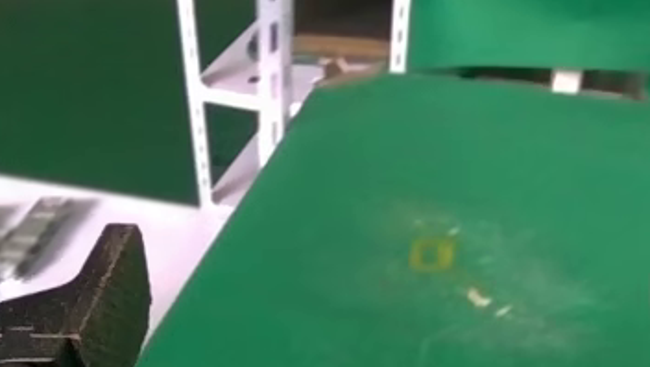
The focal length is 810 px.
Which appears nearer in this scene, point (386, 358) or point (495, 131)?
point (386, 358)

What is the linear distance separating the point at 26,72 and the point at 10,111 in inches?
8.71

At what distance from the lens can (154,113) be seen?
218.0cm

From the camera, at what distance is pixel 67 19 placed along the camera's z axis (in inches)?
105.00

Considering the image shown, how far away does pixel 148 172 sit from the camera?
1958 millimetres

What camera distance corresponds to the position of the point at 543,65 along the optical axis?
4.359 ft

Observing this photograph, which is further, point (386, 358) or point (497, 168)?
point (497, 168)

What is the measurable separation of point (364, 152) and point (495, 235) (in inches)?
5.55

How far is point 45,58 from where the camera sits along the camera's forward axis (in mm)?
2437

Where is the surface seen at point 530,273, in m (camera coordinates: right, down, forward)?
(0.142, 0.063, 0.552)

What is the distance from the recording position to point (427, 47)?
1.324 m

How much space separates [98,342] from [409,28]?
1.240 metres

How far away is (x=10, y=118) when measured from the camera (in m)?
2.150

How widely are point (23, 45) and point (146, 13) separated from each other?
41.8 centimetres

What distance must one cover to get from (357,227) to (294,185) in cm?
7.1

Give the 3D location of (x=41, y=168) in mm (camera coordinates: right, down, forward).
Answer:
(-690, -36, 1973)

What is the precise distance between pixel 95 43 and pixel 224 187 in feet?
3.237

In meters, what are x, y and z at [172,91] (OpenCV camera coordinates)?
(-0.428, -0.260, 2.279)

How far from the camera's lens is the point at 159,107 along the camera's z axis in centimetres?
220.4

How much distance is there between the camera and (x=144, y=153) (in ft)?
6.648
